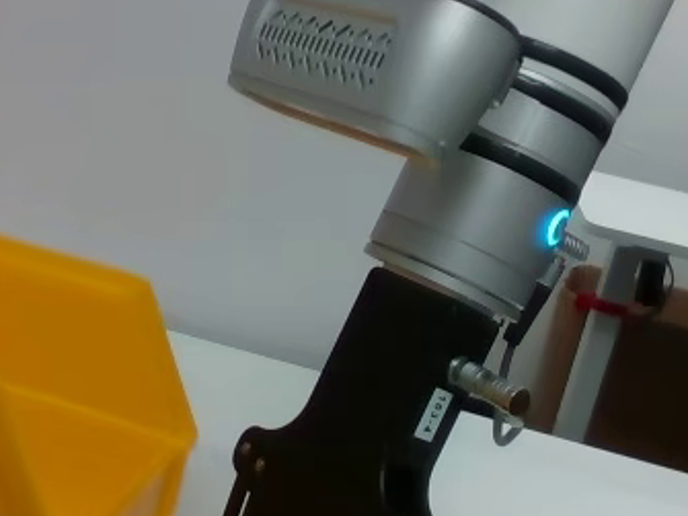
d(the spot at [245, 377], the spot at [339, 514]) (inches):
15
estimated depth of the spot at [567, 25] (inches):
16
which farther the spot at [245, 377] vs the spot at [339, 514]:
spot at [245, 377]
nearer item, the spot at [224, 128] vs the spot at [571, 292]:
spot at [224, 128]
camera-to-spot at [477, 89] distance (inches):
14
